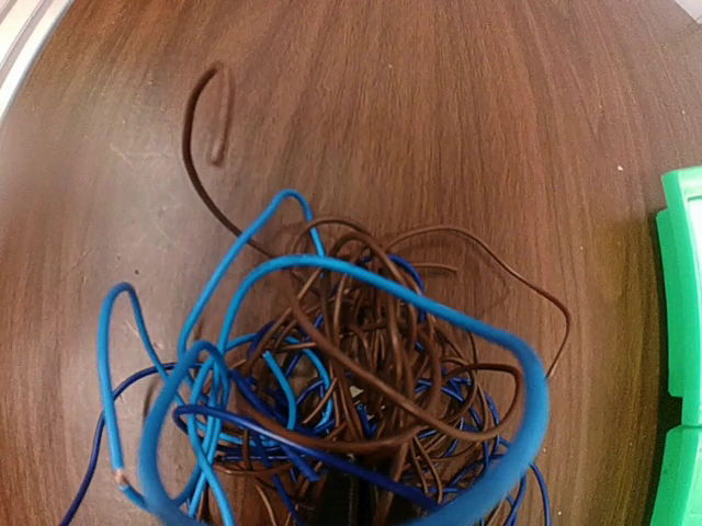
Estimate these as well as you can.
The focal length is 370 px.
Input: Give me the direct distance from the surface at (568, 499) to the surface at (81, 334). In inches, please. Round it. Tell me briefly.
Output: approx 8 in
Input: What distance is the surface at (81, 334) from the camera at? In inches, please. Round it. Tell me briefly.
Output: Roughly 4 in from the viewpoint.
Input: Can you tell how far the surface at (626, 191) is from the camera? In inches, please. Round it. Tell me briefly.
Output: About 6 in from the camera.
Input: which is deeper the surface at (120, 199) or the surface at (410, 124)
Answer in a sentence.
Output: My answer is the surface at (410, 124).
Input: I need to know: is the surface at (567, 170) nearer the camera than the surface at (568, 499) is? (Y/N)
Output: N
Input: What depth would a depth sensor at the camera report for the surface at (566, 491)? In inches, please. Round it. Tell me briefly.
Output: Approximately 5 in.
